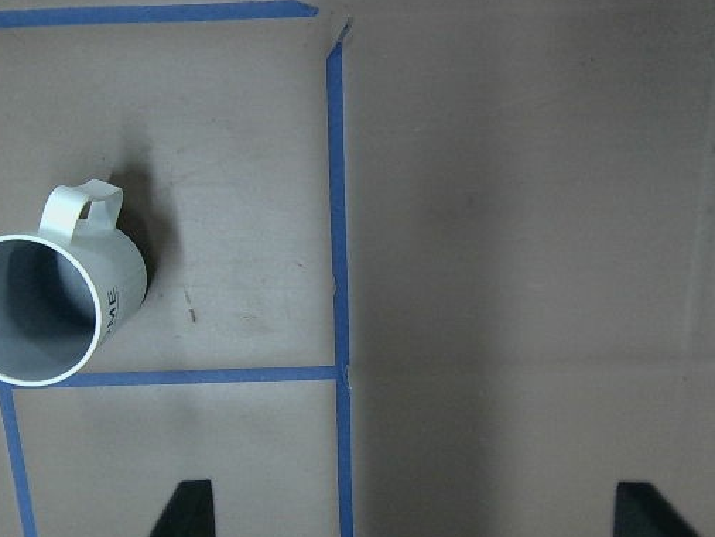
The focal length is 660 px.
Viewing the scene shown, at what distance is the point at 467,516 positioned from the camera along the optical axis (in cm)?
49.1

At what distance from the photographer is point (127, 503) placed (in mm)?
487

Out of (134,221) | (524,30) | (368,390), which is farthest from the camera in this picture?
(368,390)

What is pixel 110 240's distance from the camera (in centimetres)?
40.7

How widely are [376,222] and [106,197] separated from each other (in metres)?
0.168

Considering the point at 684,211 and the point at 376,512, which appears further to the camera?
the point at 376,512

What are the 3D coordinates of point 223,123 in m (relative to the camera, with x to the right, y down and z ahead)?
(-0.085, -0.092, 0.421)

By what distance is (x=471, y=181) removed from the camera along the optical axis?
43.1cm

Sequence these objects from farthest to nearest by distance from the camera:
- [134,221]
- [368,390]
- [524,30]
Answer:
[368,390], [134,221], [524,30]

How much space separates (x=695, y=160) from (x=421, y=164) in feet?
0.581

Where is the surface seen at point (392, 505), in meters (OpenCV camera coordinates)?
(0.026, 0.176, 0.488)

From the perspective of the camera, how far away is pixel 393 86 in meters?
0.416

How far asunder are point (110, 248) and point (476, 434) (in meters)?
0.280

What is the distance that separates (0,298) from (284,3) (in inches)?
9.70

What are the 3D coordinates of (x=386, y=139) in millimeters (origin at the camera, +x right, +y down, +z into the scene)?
(18, -82, 424)

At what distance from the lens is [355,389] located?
46.6 cm

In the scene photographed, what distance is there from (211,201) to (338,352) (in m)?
0.134

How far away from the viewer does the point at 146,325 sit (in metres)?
0.454

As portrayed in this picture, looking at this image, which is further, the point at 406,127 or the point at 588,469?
the point at 588,469

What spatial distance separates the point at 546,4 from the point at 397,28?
0.091 m

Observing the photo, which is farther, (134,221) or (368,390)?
(368,390)

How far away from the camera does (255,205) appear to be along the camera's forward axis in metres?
0.434

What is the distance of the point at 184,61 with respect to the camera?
16.19 inches
